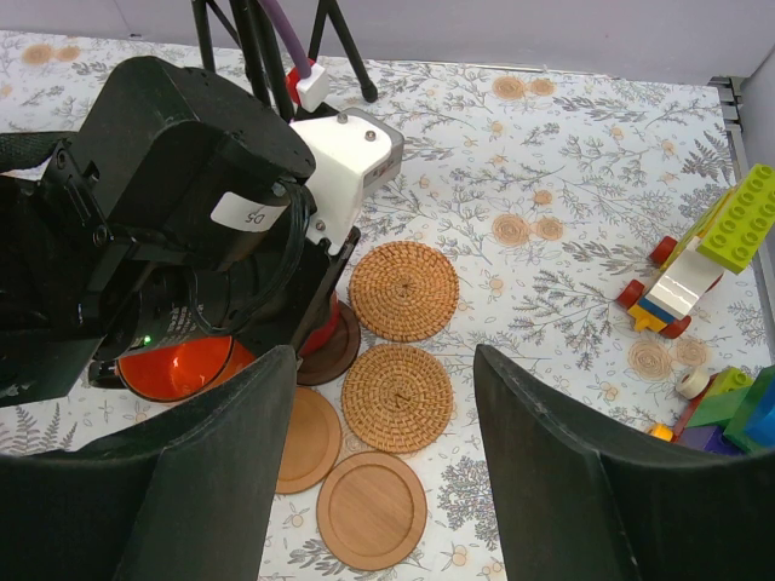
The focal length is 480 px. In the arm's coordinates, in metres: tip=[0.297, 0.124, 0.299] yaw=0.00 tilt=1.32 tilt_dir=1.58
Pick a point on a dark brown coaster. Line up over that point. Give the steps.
Dark brown coaster: pixel (332, 360)
Where the gripper would land: (397, 459)
Error right in the picture ≈ -0.060 m
Error up in the picture ≈ 0.087 m
Picture right, in the arm's axes = (cos(yaw), sin(yaw)) = (cos(0.00), sin(0.00)) = (1.000, 0.000)
Picture up, in the arm's axes = (-sin(yaw), cos(yaw)) = (0.000, 1.000)
Move = error right × picture right + error up × picture up = -0.060 × (1.000, 0.000) + 0.087 × (0.000, 1.000) = (-0.060, 0.087) m
Goal = tip + move = (0.297, 0.124) + (-0.060, 0.087) = (0.237, 0.211) m
Length of the move = √((-0.060)² + 0.087²) = 0.106 m
Lined up before the move (within 0.02 m)? 0.106 ≥ 0.02, so no
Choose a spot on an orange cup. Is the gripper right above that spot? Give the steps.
Orange cup: pixel (171, 374)
Where the gripper would land: (397, 459)
Error right in the picture ≈ -0.182 m
Error up in the picture ≈ 0.060 m
Picture right, in the arm's axes = (cos(yaw), sin(yaw)) = (cos(0.00), sin(0.00)) = (1.000, 0.000)
Picture up, in the arm's axes = (-sin(yaw), cos(yaw)) = (0.000, 1.000)
Move = error right × picture right + error up × picture up = -0.182 × (1.000, 0.000) + 0.060 × (0.000, 1.000) = (-0.182, 0.060) m
Goal = tip + move = (0.297, 0.124) + (-0.182, 0.060) = (0.115, 0.184) m
Length of the move = √((-0.182)² + 0.060²) = 0.192 m
Lined up (within 0.02 m)? 0.192 ≥ 0.02, so no
